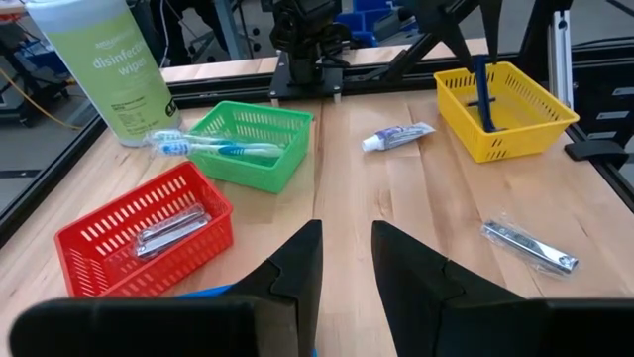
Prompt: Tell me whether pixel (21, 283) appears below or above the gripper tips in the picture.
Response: below

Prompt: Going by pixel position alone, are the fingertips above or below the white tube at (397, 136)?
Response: below

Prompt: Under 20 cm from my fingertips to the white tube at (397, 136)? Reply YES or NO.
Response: NO

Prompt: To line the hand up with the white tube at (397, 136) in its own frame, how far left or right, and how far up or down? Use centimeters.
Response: 9.4 cm to the right, 3.5 cm down

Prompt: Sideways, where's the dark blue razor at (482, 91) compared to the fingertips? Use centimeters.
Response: 19.9 cm to the right

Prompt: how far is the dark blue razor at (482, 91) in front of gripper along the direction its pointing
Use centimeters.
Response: approximately 33.0 cm

